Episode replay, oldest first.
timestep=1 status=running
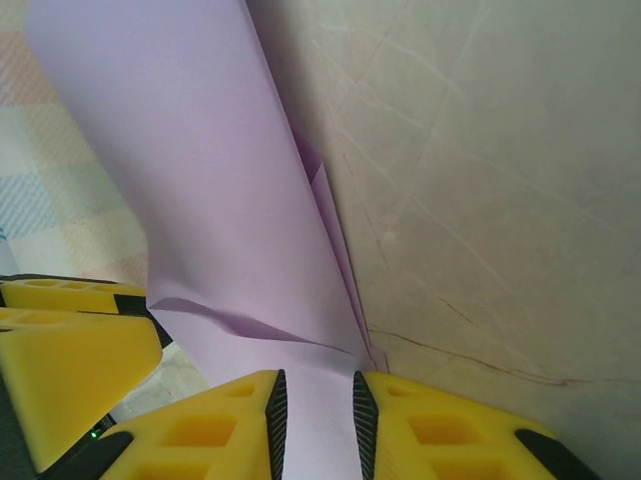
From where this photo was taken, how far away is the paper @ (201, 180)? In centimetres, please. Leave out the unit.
11.0

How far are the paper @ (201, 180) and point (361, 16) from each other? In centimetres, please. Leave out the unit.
6.5

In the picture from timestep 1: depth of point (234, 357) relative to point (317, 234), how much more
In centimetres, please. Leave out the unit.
5.1

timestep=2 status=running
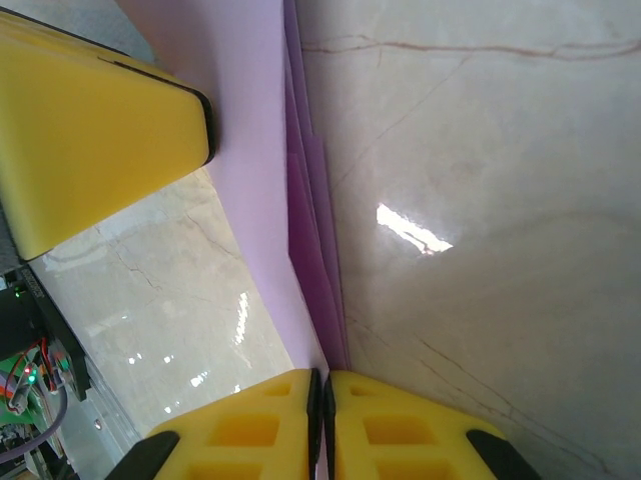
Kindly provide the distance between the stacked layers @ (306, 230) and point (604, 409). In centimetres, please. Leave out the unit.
5.5

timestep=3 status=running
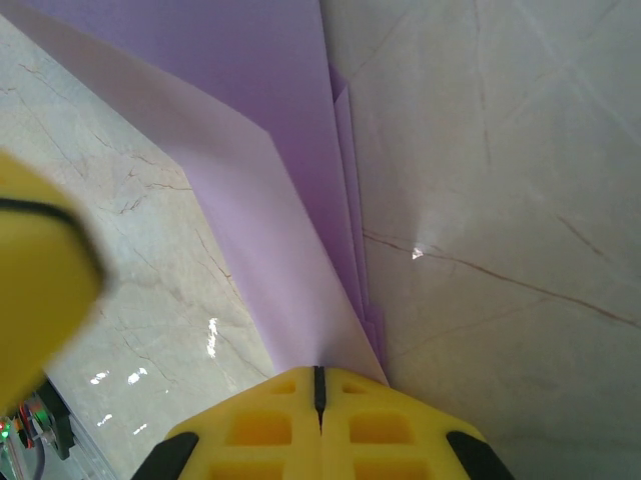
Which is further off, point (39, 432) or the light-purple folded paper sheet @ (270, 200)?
point (39, 432)

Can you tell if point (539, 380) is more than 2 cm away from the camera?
yep

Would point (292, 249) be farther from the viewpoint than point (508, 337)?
yep

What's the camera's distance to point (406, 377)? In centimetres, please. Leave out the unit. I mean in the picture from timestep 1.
8.3

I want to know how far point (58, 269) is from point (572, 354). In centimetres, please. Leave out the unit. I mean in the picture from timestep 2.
32.5

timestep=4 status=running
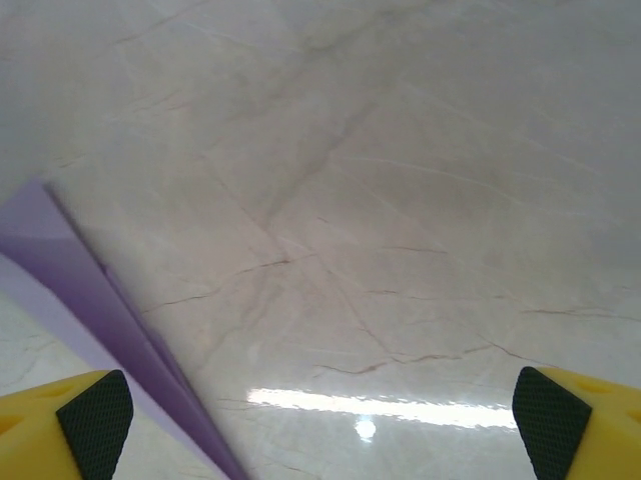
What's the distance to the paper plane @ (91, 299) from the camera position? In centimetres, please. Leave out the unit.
20.0

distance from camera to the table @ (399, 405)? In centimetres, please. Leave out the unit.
15.1

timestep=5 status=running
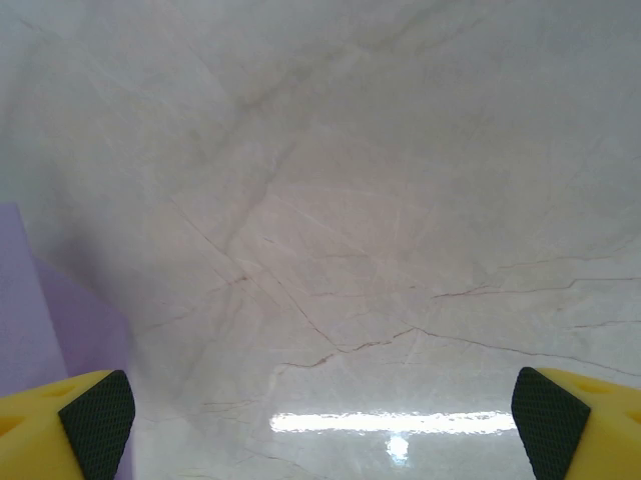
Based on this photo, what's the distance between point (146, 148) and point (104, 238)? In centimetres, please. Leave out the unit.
5.9

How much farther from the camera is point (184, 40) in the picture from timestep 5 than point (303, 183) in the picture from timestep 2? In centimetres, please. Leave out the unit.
11.5

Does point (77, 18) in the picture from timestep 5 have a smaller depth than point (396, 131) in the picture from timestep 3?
nope

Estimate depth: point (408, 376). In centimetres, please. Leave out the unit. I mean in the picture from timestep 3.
7.8

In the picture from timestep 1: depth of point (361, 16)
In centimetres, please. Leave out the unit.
6.2

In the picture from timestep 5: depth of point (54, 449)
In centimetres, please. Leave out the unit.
6.9

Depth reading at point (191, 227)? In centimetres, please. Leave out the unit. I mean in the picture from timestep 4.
17.4

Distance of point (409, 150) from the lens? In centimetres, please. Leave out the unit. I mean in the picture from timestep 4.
13.9

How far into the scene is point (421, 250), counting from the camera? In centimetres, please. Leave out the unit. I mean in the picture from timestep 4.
14.2

